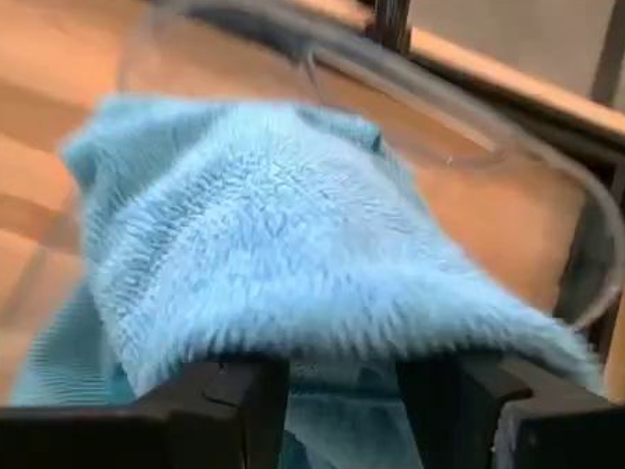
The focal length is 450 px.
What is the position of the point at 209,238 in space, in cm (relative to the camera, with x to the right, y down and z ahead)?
(-2.3, 0.1, 9.9)

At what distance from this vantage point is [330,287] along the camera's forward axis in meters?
0.084

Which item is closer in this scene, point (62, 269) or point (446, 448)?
point (446, 448)

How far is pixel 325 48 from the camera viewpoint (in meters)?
0.253

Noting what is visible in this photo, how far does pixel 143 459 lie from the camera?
3.5 centimetres

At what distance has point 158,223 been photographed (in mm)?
108

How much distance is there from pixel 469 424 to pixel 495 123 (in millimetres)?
227

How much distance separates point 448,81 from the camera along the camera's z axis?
0.253 meters

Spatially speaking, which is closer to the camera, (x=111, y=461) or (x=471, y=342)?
(x=111, y=461)

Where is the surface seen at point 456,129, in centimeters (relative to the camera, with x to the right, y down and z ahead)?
(8.2, -6.0, 26.1)

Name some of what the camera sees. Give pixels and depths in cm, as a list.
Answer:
- teal towel [295,248]: 9.2 cm

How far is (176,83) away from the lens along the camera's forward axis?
0.243 metres

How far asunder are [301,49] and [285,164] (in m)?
0.167

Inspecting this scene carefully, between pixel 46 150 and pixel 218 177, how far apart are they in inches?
6.52

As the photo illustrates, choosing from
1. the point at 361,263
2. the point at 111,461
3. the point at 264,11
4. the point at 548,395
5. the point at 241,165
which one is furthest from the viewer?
the point at 264,11

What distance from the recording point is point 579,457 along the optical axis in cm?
4.5

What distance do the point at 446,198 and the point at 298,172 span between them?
167mm

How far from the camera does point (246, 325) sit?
7.6cm
